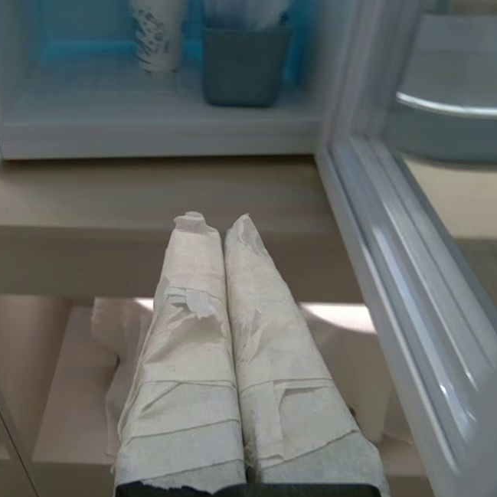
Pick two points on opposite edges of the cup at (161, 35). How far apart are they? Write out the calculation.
True size: about 5.3 cm
Opposite edges: (135, 35), (183, 35)
Size in the image = 183 - 135 = 48 px
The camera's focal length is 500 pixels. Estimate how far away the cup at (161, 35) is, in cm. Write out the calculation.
Distance = focal length * true size / size in the image = 500 * 5.3 / 48 = 55.2 cm
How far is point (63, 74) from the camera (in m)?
0.572
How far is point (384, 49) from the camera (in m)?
0.385
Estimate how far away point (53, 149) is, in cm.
50.9
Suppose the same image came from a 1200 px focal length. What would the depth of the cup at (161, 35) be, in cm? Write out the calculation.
Distance = focal length * true size / size in the image = 1200 * 5.3 / 48 = 132.5 cm
